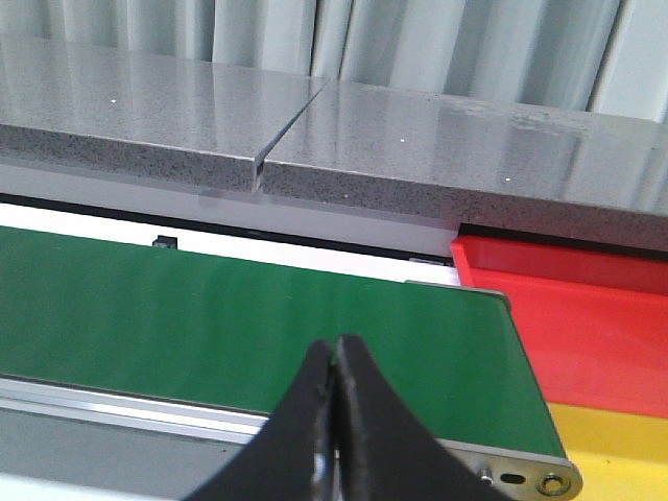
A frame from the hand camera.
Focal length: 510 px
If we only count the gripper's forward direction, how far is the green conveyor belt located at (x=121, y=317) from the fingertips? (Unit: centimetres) 17.4 centimetres.
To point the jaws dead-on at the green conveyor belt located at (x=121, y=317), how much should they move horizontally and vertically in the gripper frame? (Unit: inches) Left by 5.1 inches; down by 3.2 inches.
